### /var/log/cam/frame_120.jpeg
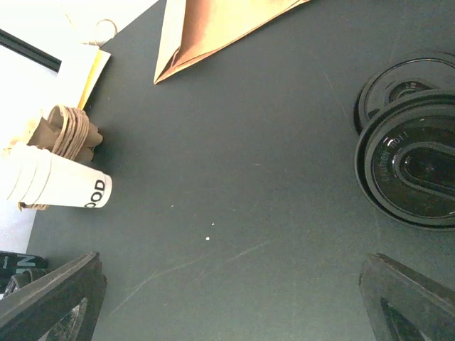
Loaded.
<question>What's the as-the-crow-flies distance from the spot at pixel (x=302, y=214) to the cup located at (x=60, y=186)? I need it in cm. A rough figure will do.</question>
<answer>Approx. 36 cm</answer>
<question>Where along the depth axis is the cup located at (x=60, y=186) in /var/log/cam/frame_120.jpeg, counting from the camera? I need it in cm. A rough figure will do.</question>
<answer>Approx. 41 cm</answer>
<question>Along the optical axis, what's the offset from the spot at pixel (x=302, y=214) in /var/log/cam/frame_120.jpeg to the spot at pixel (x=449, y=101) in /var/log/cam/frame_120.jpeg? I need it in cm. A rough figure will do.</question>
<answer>Approx. -10 cm</answer>
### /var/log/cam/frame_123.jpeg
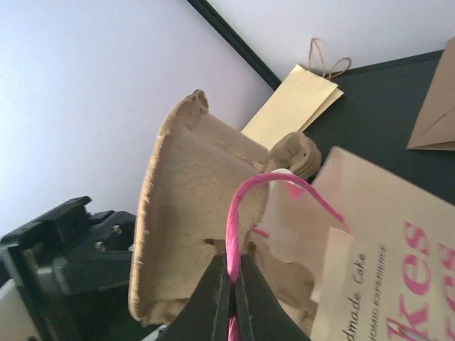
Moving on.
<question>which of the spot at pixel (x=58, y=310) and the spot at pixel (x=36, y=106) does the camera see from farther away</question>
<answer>The spot at pixel (x=36, y=106)</answer>
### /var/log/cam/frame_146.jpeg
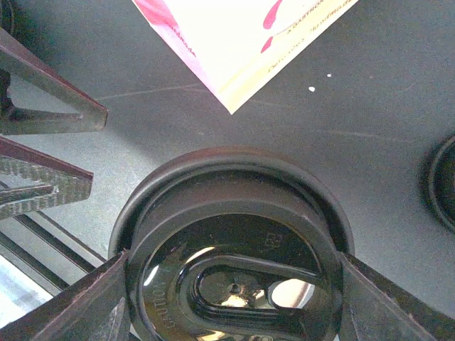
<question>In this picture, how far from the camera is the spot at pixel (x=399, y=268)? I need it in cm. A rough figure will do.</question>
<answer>Approx. 21 cm</answer>
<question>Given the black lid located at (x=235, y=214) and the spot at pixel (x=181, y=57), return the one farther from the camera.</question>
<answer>The spot at pixel (x=181, y=57)</answer>
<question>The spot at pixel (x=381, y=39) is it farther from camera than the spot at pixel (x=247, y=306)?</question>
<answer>Yes</answer>
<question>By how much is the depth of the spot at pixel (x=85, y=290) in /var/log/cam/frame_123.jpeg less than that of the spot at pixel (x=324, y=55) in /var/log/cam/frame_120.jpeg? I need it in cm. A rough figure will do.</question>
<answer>14 cm</answer>
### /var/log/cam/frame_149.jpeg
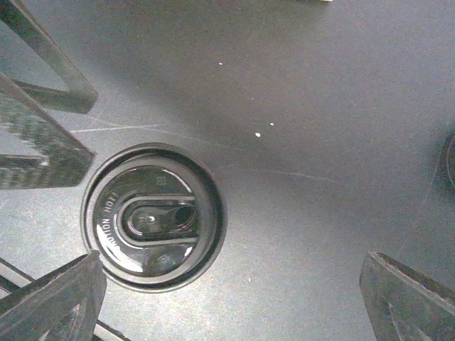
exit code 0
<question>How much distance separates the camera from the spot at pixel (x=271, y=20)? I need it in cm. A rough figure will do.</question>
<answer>Approx. 28 cm</answer>
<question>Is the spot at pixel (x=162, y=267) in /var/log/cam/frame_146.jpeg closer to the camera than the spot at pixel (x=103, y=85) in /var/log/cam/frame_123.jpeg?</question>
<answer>Yes</answer>
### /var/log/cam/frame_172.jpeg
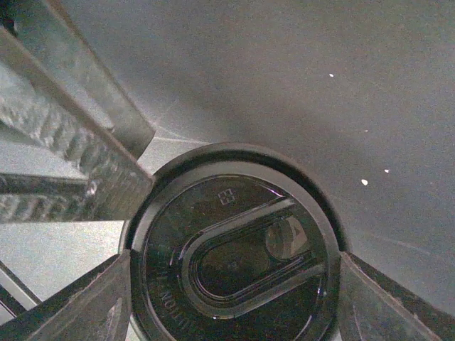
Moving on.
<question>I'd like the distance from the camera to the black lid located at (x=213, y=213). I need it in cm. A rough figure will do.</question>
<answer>Approx. 10 cm</answer>
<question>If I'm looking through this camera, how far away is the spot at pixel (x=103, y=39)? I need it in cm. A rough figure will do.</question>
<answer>Approx. 21 cm</answer>
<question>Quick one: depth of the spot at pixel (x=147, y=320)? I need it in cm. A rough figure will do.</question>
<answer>Approx. 9 cm</answer>
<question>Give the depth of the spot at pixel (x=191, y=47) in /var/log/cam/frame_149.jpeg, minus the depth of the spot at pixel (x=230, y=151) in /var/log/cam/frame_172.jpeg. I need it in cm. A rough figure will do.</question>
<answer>17 cm</answer>
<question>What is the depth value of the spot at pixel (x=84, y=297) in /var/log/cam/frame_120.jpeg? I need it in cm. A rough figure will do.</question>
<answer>Approx. 8 cm</answer>
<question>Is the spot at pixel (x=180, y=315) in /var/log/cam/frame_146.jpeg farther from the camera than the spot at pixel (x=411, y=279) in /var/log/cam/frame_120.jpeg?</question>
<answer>Yes</answer>
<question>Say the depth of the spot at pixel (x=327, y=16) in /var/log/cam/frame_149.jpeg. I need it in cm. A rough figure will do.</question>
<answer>Approx. 28 cm</answer>
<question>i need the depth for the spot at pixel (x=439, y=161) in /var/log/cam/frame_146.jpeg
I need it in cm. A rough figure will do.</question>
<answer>Approx. 20 cm</answer>
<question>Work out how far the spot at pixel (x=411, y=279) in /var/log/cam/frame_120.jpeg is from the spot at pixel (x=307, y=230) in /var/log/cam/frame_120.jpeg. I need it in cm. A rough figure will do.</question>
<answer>Approx. 18 cm</answer>
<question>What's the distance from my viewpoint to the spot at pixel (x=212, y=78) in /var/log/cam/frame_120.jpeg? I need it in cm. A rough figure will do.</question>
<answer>Approx. 39 cm</answer>
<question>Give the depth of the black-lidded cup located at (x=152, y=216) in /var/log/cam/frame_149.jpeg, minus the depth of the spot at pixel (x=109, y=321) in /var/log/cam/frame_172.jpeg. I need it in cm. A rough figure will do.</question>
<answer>8 cm</answer>
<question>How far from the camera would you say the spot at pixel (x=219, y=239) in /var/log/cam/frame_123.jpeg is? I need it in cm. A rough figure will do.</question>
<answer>Approx. 10 cm</answer>
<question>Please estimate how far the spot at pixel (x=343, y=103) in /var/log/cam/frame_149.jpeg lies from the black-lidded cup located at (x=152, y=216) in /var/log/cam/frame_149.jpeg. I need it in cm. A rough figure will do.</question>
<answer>Approx. 22 cm</answer>
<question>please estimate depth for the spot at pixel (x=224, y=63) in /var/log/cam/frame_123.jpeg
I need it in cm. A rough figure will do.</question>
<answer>Approx. 87 cm</answer>
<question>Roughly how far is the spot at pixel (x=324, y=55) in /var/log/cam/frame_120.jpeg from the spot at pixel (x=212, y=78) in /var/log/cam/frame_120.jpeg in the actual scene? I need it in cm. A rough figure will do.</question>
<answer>Approx. 16 cm</answer>
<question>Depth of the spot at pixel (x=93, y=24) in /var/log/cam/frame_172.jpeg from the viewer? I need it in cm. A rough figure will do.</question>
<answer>Approx. 21 cm</answer>
